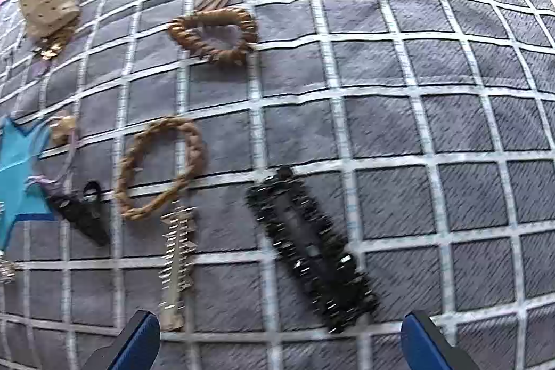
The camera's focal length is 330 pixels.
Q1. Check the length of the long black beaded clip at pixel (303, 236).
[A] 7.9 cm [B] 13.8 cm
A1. A

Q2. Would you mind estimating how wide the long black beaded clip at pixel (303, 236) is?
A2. 2.7 cm

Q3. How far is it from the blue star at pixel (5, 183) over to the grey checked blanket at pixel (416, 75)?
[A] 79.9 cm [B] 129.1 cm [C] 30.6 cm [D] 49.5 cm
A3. C

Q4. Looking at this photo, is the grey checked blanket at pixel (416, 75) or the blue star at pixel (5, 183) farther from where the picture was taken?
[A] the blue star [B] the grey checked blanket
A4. A

